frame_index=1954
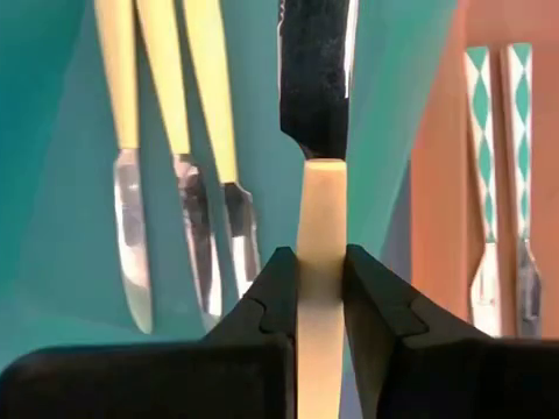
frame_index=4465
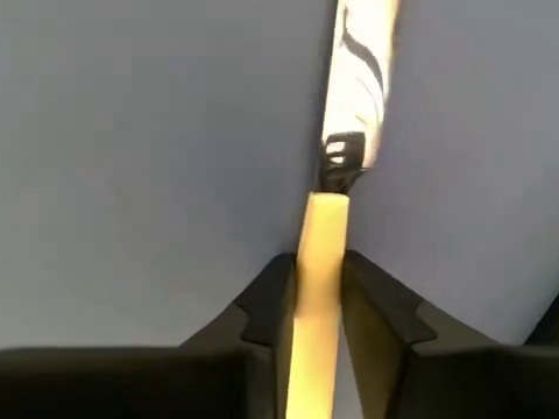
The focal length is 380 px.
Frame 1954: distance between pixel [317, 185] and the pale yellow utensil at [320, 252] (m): 0.017
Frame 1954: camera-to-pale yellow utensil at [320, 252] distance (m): 0.099
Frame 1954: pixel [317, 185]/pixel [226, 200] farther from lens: pixel [226, 200]
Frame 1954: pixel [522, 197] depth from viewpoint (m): 0.235
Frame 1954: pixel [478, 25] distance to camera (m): 0.218
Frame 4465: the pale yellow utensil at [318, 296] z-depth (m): 0.097
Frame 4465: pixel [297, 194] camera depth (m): 0.095
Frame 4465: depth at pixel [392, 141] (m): 0.093
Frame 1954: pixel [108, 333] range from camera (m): 0.224
